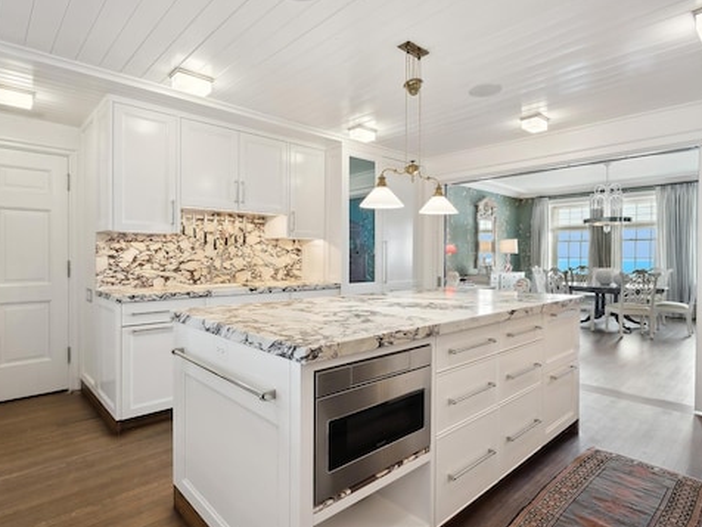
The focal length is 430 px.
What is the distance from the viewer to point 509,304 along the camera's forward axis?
8.03 feet

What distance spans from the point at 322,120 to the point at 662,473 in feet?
11.4

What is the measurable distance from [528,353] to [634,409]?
176 centimetres

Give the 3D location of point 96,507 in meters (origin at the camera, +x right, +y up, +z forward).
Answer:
(-1.24, -1.18, 2.04)

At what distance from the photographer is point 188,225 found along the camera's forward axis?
3875mm

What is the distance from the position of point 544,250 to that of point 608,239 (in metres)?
1.29

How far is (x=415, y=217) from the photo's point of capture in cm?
525

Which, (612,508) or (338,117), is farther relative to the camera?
(338,117)

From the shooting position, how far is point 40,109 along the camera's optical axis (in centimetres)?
331

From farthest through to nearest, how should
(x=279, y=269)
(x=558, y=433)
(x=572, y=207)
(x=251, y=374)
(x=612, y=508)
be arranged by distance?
(x=572, y=207) → (x=279, y=269) → (x=558, y=433) → (x=612, y=508) → (x=251, y=374)

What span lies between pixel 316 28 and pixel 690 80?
8.58ft

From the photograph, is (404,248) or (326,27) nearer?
(326,27)

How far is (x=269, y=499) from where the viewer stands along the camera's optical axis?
4.65 ft

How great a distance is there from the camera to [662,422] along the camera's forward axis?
3.23 meters

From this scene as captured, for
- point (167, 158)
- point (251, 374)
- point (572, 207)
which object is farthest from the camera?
point (572, 207)

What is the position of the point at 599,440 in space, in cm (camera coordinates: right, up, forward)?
(164, -117, 290)

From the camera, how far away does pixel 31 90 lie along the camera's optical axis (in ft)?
9.61

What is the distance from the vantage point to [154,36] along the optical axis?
236 centimetres

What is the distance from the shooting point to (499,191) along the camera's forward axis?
9.59 m

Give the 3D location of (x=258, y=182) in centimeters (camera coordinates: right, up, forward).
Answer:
(-87, 76, 398)

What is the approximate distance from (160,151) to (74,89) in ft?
2.21

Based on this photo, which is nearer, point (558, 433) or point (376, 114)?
point (558, 433)

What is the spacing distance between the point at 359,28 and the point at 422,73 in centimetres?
73
